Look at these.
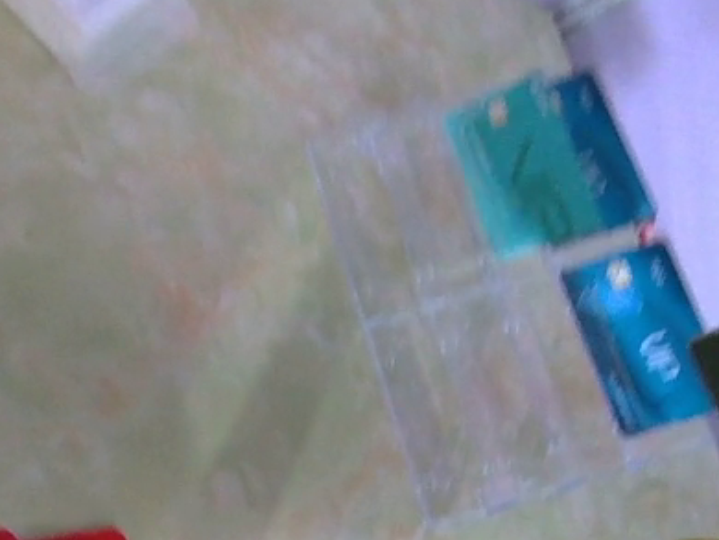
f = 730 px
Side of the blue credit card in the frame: right.
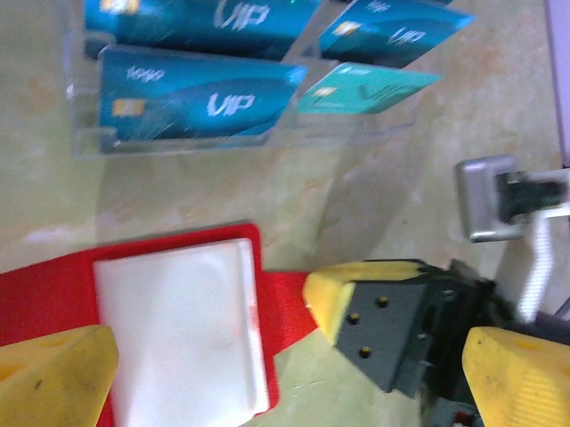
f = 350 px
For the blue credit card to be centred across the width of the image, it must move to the right.
